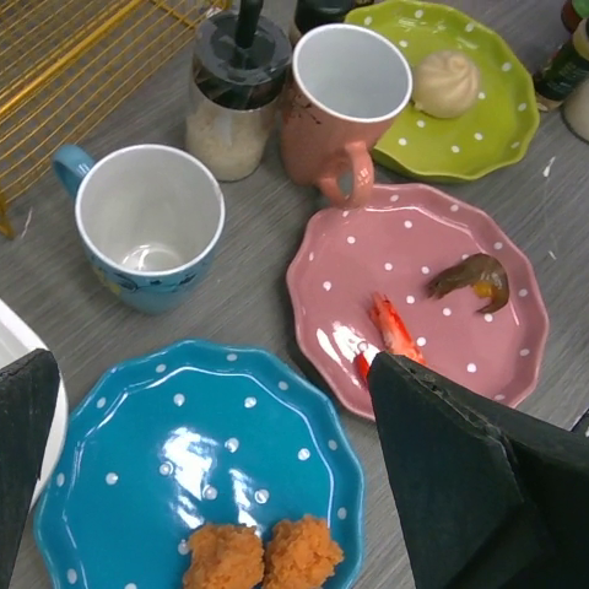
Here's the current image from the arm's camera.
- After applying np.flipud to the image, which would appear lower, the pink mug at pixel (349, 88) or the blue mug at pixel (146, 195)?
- The pink mug
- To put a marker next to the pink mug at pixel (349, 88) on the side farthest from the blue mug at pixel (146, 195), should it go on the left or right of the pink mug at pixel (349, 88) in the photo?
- Right
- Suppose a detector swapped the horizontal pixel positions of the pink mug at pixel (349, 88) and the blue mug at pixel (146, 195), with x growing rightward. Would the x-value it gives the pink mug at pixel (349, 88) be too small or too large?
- Too small
